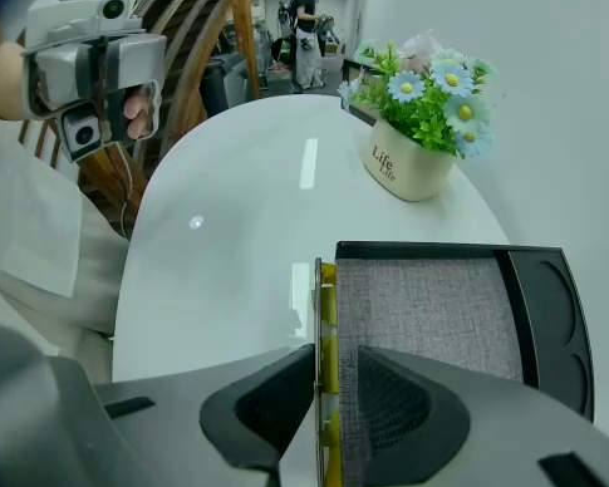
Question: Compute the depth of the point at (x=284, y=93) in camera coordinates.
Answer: 2.158 m.

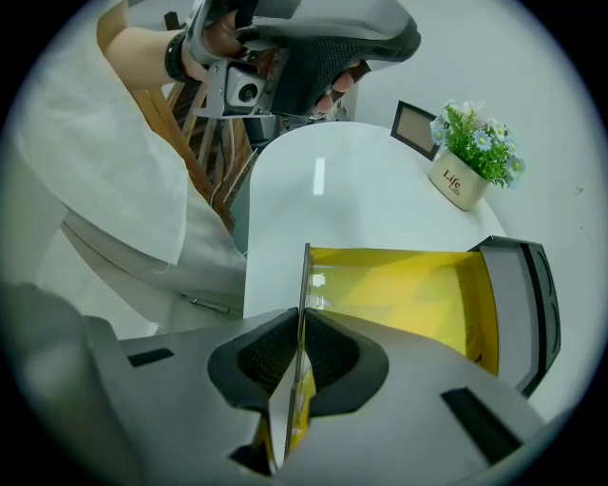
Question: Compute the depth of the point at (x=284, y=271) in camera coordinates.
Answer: 0.170 m.

